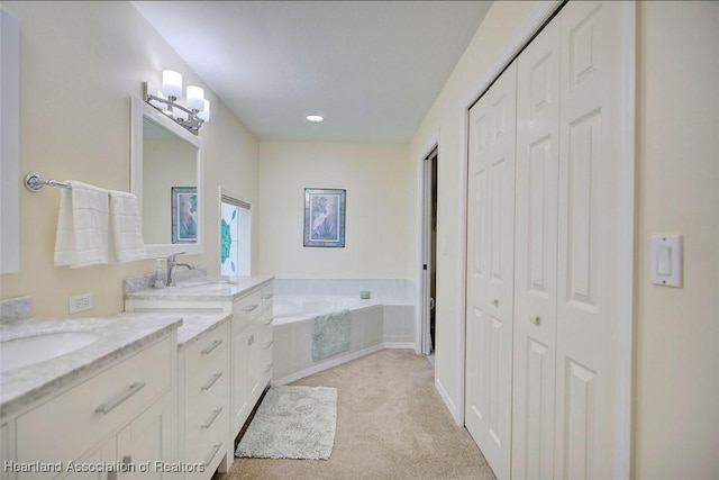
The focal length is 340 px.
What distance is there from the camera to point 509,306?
59.2 inches

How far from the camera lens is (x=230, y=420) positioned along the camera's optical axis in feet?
5.73

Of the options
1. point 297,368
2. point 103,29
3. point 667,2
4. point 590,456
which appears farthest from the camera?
point 297,368

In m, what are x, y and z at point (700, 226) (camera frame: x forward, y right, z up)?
(0.67, 0.68, 0.03)

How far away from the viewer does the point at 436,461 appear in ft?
5.89

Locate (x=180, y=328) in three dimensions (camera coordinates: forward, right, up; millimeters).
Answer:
(1415, -749, -371)

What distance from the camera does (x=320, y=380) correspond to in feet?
9.24

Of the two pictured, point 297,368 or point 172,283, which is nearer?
point 172,283

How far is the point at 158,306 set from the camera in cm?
165

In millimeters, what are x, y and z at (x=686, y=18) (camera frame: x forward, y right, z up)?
(695, 672, 454)

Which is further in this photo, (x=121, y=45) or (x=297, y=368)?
(x=297, y=368)

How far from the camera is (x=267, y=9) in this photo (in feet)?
5.44

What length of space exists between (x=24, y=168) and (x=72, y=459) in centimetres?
93

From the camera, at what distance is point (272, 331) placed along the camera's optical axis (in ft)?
8.68

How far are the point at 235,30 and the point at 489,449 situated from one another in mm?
2567

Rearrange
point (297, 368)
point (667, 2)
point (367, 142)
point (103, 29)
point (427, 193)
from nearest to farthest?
point (667, 2)
point (103, 29)
point (297, 368)
point (427, 193)
point (367, 142)

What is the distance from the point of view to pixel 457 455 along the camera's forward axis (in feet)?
6.02

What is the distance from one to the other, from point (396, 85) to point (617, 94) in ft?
6.15

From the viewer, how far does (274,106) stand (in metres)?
2.94

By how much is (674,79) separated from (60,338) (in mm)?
1740

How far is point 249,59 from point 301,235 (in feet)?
7.54

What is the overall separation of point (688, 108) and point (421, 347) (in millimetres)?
3127

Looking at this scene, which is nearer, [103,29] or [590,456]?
[590,456]
